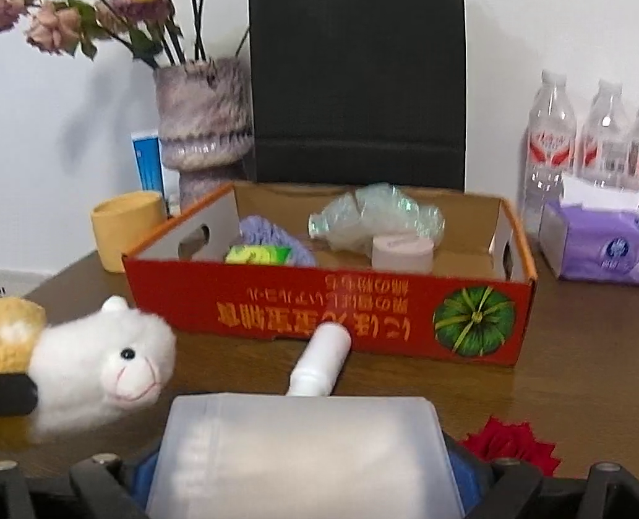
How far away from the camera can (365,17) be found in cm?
46.3

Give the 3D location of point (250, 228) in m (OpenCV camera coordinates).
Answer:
(-0.077, -0.035, 0.515)

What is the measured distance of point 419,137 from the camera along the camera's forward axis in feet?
1.620

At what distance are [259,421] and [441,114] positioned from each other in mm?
440

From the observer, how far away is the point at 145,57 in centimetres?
54.6

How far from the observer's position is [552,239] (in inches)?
18.80

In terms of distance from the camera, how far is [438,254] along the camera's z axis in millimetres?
515

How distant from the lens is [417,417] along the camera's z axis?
11.6 cm

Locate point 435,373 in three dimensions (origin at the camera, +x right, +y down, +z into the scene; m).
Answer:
(0.084, 0.081, 0.318)

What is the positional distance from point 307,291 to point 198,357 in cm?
10.3

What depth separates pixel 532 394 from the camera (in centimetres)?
28.8

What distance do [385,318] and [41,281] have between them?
38.02 inches

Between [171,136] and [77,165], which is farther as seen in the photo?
[77,165]

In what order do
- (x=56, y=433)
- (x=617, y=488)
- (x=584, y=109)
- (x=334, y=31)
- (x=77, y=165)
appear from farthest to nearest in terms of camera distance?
1. (x=77, y=165)
2. (x=584, y=109)
3. (x=334, y=31)
4. (x=56, y=433)
5. (x=617, y=488)

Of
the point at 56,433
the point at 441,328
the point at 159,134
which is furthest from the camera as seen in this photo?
the point at 159,134

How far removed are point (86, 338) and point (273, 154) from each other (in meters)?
0.413

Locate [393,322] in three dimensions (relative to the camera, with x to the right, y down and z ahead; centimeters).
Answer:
(5.3, 4.5, 32.8)

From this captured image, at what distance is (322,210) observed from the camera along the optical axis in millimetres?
501

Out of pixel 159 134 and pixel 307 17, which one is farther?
pixel 159 134

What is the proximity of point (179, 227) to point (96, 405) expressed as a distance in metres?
0.298

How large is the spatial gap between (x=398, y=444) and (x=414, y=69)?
0.449 m

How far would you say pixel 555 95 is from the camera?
49.5 centimetres

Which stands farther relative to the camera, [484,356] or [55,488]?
[484,356]
